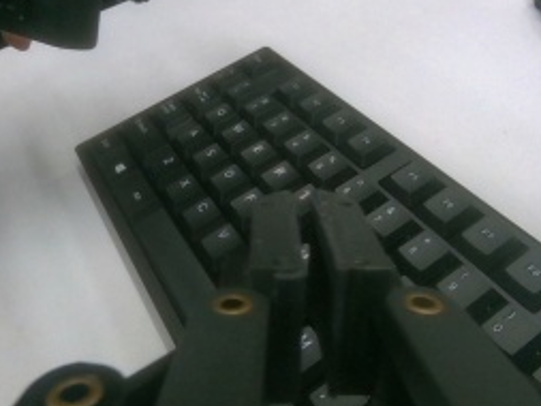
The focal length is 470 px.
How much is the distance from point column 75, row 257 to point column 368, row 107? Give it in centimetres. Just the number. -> 17.2
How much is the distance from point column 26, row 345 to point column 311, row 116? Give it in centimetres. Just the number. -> 16.3
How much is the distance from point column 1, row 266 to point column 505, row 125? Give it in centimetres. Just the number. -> 26.0
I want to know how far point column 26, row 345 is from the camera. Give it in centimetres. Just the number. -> 19.3
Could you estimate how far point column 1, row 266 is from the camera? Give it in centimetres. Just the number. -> 22.2
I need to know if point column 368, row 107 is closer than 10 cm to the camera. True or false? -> False.
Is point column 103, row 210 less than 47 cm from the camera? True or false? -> True.
